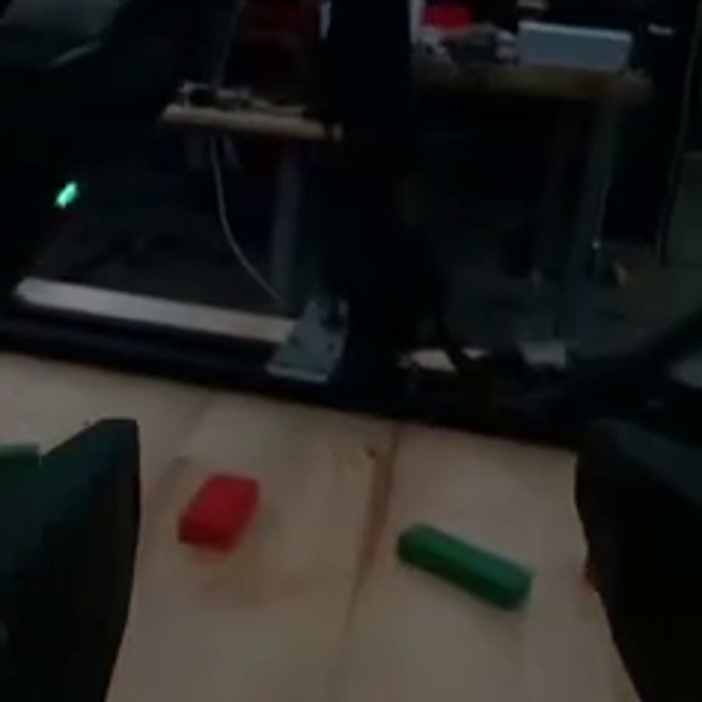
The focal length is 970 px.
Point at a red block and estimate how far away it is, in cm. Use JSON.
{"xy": [215, 516], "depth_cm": 56.6}
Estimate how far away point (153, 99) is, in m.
0.413
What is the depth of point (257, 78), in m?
3.529
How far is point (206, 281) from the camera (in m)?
3.506
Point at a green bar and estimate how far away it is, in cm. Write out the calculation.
Position in the image: (453, 560)
Endpoints: (404, 535), (527, 594)
Size in the image = sqrt((527 - 404)^2 + (594 - 535)^2) = 136 px
Actual size: about 7.7 cm
Distance = focal length * actual size / size in the image = 970 * 7.7 / 136 = 54.9 cm
